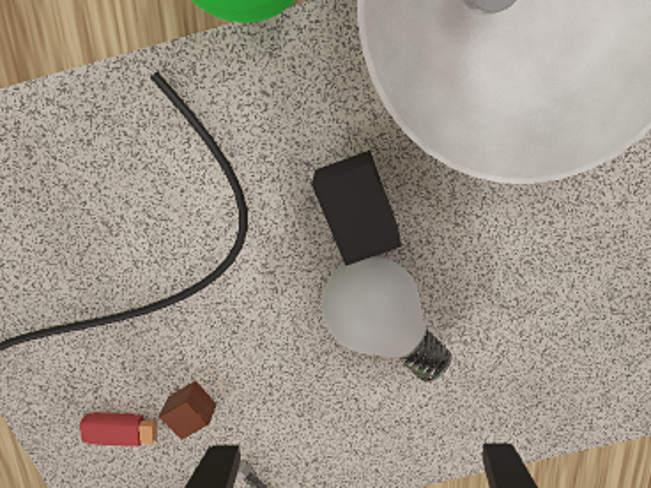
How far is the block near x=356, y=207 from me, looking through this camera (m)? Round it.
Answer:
About 0.31m.
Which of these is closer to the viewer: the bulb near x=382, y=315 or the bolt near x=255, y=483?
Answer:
The closer one is the bulb.
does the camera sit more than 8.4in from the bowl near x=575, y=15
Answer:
yes
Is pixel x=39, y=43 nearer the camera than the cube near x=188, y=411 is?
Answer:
yes
